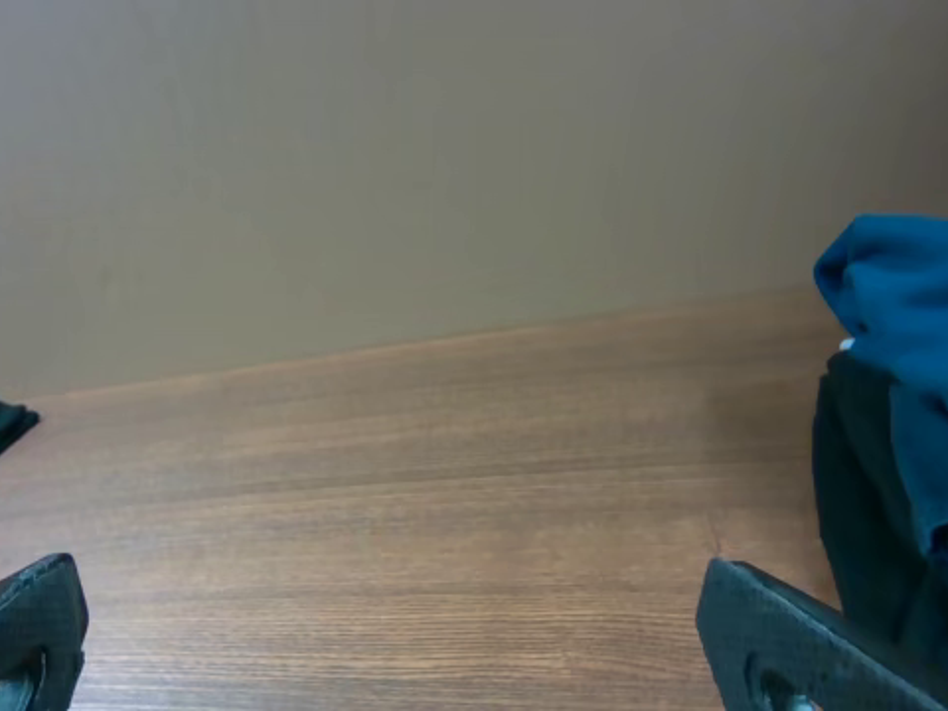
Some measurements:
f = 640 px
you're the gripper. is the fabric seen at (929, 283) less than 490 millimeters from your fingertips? yes
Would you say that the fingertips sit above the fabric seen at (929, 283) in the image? no
